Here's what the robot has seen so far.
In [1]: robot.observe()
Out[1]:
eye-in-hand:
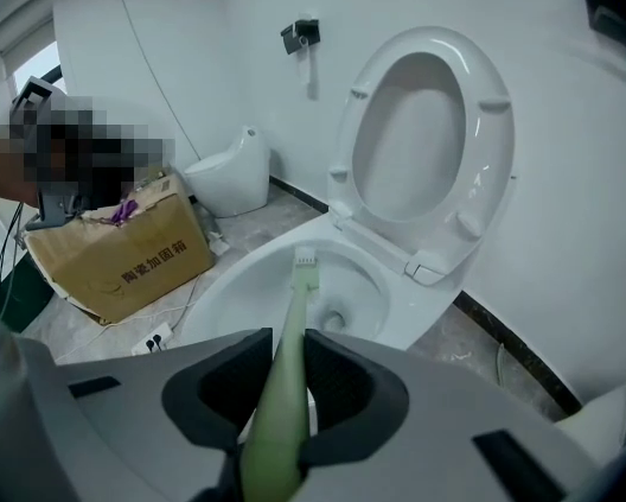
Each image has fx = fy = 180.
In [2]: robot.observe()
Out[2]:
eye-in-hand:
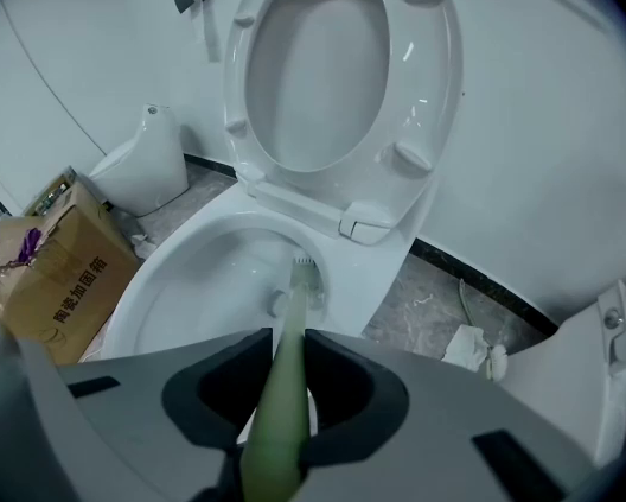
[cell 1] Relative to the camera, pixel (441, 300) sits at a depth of 30.7cm.
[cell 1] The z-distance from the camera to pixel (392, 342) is 26.0cm.
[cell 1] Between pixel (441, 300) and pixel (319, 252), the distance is 30.3cm.
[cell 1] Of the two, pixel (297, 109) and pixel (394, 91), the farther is pixel (297, 109).
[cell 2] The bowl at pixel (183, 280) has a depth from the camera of 30.0cm.
